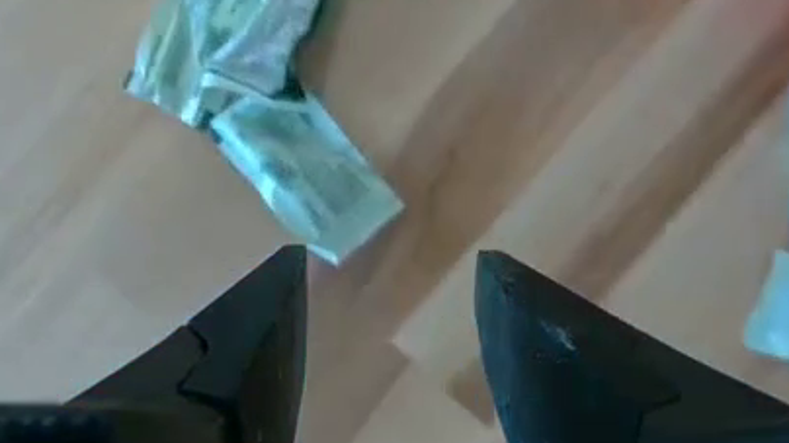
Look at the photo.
**If the green-labelled packet at x=235, y=8 were slid straight up to the top edge of the photo, would it still be in the left half?**
Yes

**Sideways bump of the green-labelled packet at x=235, y=8 with the gripper: trailing edge is left or right, camera view?**
Right

**Suppose the image is a map with north at the top. Is the pale packet at x=331, y=200 north of the green-labelled packet at x=235, y=8?**
No

